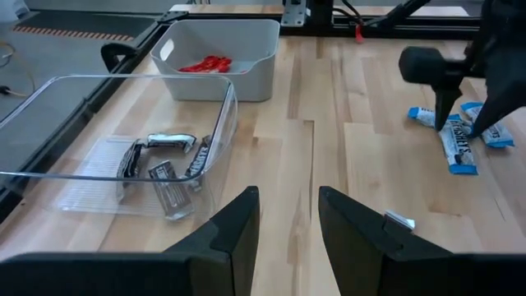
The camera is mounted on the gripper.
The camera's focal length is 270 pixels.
Would the gripper have to move left or right to meet the grey bin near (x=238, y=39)?
1: right
2: left
2

